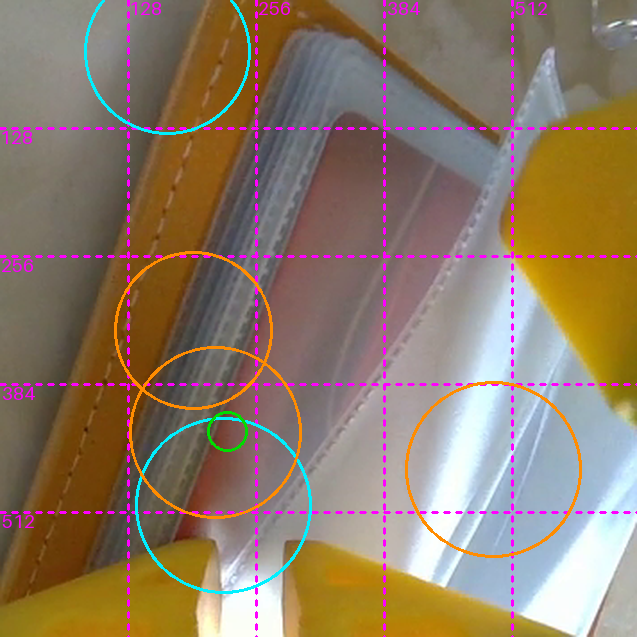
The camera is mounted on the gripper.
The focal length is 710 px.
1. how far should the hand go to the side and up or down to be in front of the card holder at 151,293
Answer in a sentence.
Lining up the fingers on the card holder at 151,293 means moving them 0.5 inches to the left and 1.5 inches up.
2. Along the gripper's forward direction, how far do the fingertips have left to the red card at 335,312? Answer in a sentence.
The along-axis distance from the fingertips to the red card at 335,312 works out to 0.8 inches.
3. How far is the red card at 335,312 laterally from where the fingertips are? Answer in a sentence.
The left-right offset of the red card at 335,312 with respect to the end effector is 0.5 inches to the right.
